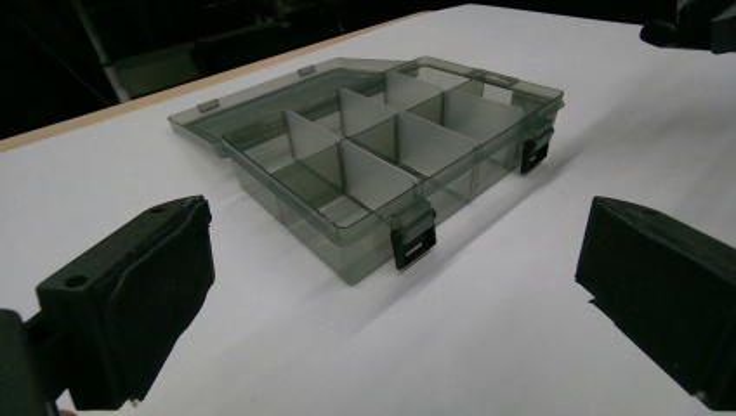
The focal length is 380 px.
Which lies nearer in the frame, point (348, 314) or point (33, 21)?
point (348, 314)

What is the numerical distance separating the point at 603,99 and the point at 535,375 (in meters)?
0.290

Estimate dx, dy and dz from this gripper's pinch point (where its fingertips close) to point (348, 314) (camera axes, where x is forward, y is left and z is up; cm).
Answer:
(6.8, 1.9, -4.9)

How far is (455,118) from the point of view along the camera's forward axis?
0.905ft

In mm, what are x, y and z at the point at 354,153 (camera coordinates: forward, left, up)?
(220, 8, 32)

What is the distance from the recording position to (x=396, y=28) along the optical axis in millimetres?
562

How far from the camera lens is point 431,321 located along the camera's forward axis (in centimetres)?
17.4

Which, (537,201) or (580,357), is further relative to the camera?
(537,201)

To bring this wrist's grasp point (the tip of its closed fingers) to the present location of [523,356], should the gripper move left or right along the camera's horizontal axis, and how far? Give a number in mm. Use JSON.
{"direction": "right", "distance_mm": 55}

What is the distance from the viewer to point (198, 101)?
0.399 m

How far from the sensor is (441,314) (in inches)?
6.94

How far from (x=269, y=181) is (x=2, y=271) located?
168 mm

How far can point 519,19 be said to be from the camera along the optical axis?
1.833 ft

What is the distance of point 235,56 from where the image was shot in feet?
4.283

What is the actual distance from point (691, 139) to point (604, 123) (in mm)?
58

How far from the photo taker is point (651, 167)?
25.5 cm

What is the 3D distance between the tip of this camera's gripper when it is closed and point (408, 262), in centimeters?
8.9

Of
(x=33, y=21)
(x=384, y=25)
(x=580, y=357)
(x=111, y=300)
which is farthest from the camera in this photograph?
(x=33, y=21)

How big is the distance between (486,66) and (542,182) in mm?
221

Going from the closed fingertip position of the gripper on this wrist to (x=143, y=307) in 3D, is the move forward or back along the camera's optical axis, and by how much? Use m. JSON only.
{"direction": "back", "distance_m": 0.043}

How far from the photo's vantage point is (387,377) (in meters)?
0.155

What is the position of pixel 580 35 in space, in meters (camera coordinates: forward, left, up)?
(0.488, -0.277, 0.226)

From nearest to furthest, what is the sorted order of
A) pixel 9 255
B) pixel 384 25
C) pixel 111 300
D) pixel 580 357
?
pixel 111 300, pixel 580 357, pixel 9 255, pixel 384 25

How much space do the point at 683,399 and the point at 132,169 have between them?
360mm

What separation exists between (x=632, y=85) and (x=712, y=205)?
0.184m

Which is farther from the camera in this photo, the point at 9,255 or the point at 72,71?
the point at 72,71

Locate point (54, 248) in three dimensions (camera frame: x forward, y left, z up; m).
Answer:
(0.230, 0.193, -0.025)
